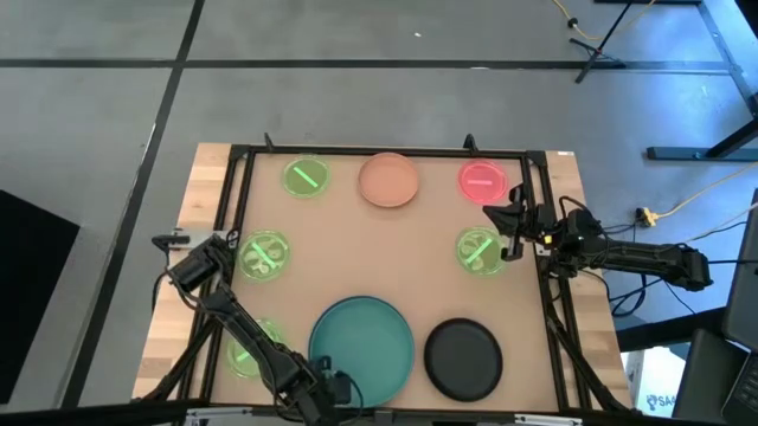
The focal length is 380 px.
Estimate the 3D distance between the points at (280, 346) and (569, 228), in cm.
63.2
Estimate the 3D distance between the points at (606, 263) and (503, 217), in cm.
29.2
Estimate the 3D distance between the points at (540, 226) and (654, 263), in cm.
28.1
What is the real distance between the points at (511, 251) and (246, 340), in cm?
56.0
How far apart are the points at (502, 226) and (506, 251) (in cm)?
5.6
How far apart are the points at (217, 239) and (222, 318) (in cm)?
34.4
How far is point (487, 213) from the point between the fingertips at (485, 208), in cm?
1.2
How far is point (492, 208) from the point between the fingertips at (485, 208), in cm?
1.5
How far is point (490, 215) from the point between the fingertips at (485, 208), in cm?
2.1
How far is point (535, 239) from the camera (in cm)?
84.7
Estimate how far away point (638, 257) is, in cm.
81.7
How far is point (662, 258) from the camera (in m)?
0.801
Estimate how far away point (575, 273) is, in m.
0.936
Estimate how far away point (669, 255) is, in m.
0.799
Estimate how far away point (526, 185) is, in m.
0.852
